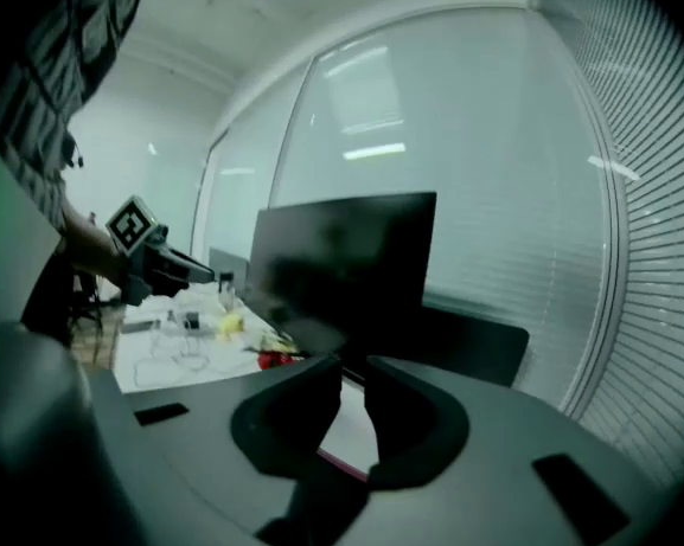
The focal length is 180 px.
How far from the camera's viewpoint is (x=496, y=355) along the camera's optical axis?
29.1 centimetres

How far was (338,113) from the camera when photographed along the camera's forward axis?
0.604m

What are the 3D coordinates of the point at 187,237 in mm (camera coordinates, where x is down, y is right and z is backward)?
(-492, -2175, -2074)

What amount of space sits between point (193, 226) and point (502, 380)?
314.3 centimetres

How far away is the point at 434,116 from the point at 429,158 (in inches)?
6.13

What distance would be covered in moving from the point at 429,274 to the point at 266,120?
142.1 centimetres

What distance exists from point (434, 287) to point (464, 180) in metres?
0.286

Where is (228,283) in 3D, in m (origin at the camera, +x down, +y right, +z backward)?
(0.050, -0.526, -0.755)

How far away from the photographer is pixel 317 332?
0.399 metres

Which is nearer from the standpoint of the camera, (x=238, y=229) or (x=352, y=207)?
(x=352, y=207)

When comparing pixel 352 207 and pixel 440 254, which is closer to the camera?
pixel 352 207

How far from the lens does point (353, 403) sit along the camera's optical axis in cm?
38.1

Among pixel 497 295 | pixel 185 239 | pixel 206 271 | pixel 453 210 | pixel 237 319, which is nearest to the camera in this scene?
pixel 206 271

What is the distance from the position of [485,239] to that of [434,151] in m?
0.282

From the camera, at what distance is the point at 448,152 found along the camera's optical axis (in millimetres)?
381

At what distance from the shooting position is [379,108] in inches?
19.53

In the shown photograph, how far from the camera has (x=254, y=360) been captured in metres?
0.485

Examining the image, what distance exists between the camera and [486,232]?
1.125 ft

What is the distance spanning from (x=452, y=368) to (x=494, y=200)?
414 mm

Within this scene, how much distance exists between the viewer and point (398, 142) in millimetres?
464

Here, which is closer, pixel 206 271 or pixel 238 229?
pixel 206 271

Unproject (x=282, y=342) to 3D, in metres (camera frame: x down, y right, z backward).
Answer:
(0.249, -0.212, -0.602)

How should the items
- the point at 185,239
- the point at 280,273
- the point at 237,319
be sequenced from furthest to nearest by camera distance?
the point at 185,239, the point at 237,319, the point at 280,273
